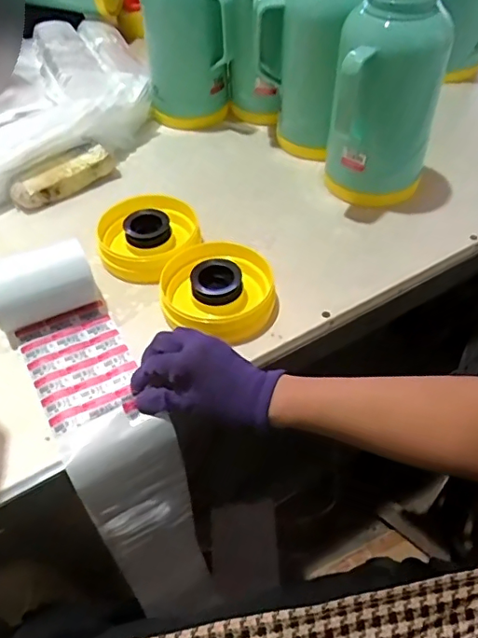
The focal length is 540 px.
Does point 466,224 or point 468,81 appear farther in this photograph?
point 468,81

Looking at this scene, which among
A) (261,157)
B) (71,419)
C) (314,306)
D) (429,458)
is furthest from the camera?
(261,157)

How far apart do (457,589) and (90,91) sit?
0.78 m

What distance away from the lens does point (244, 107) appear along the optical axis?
880 mm

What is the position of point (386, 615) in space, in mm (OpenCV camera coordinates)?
(101, 204, 368)

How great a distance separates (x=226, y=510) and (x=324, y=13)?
75.1 centimetres

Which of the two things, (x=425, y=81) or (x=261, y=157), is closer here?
(x=425, y=81)

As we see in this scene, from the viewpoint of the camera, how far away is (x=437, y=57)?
0.65m

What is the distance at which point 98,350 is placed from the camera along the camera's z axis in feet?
1.91

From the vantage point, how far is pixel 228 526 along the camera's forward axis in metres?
0.89

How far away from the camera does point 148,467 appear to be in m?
0.55

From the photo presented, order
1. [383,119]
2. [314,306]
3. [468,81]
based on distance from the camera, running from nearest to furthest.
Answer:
[314,306]
[383,119]
[468,81]

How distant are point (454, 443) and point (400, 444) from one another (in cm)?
4.4

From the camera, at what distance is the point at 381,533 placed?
889 millimetres

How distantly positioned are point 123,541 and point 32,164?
0.52 metres

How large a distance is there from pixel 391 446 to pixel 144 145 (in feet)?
1.94

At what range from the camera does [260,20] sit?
703 mm

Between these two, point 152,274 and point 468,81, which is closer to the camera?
point 152,274

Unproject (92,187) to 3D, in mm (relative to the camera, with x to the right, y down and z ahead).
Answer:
(-213, -192, 777)

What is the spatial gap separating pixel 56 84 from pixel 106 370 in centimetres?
51.0

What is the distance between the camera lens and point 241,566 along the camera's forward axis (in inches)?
35.06

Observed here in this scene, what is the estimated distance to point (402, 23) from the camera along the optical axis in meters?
0.60

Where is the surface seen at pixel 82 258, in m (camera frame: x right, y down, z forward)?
(-0.172, -0.066, 0.583)
